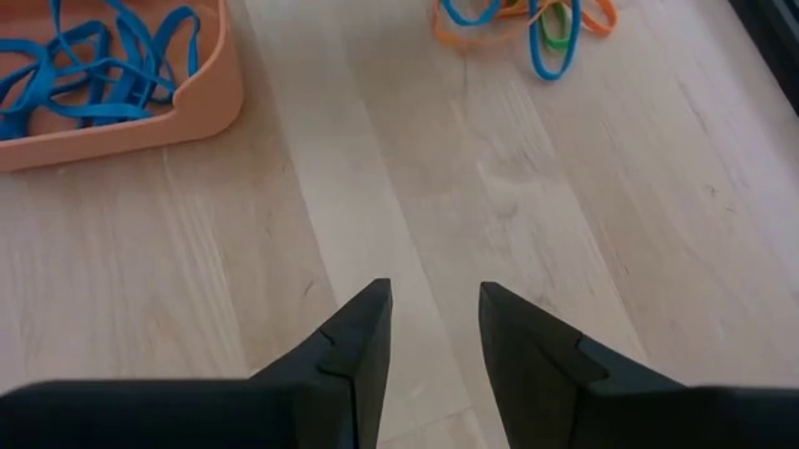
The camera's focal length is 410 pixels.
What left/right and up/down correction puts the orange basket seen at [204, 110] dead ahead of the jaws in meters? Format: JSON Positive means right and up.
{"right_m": -0.100, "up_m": 0.041}

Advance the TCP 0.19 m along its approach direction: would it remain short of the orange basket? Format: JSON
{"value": false}

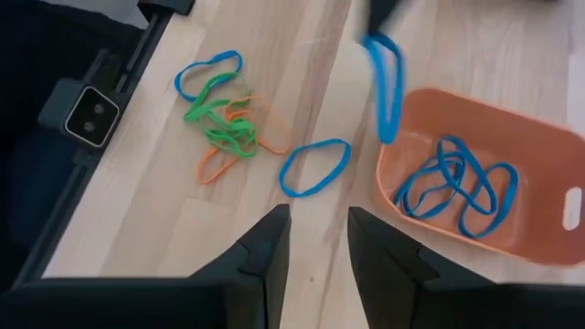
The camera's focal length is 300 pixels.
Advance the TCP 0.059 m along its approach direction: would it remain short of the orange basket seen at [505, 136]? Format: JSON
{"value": true}

